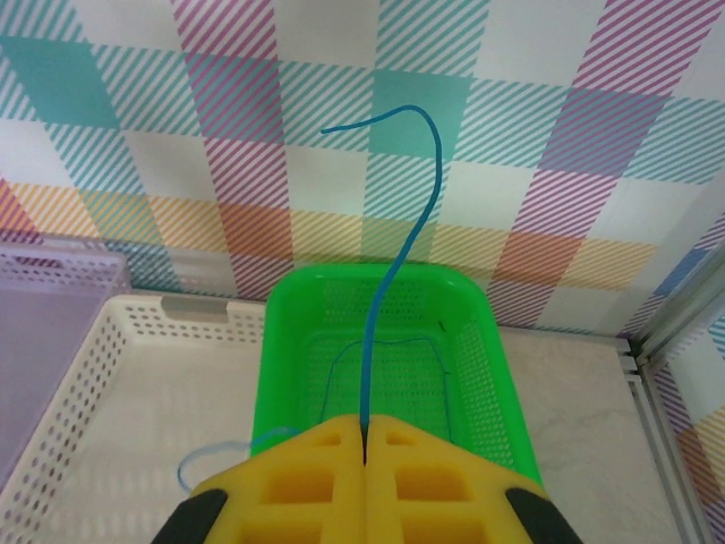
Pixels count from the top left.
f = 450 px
**Let me check the distance from the point at (163, 409) to the point at (630, 175). [m]**
0.580 m

**Quick one: the point at (163, 409) or the point at (630, 175), which is farther out from the camera?**
the point at (163, 409)

**Taking depth into account, what's the distance between the point at (499, 376) and the point at (258, 424)? [m]**
0.252 m

